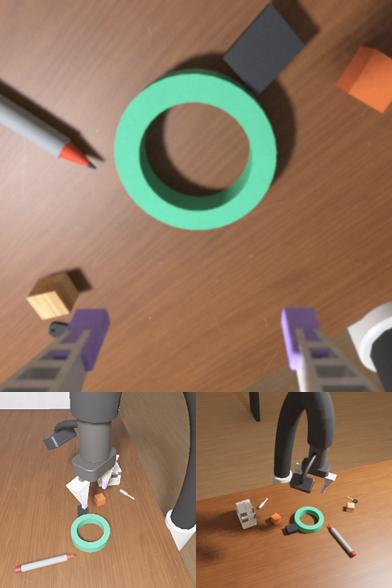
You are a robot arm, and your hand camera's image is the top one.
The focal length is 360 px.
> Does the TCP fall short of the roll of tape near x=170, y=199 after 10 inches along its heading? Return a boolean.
False
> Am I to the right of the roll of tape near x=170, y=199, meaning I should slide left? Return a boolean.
True
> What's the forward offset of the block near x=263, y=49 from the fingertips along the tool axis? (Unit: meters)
0.142 meters from the fingertips.
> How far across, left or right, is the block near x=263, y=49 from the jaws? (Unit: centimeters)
Looks like 3.4 centimeters to the right.
